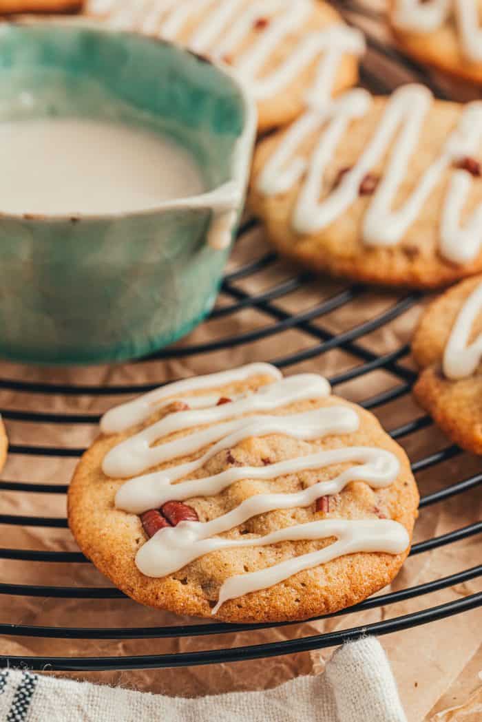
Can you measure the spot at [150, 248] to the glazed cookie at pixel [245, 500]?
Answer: 2.6 in
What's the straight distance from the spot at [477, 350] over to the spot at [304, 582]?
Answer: 3.2 in
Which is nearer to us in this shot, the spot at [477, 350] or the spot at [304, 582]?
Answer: the spot at [304, 582]
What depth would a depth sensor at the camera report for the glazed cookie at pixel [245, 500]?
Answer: 11.6 in
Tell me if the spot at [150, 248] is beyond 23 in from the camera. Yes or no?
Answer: no
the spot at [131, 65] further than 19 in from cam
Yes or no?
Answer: no
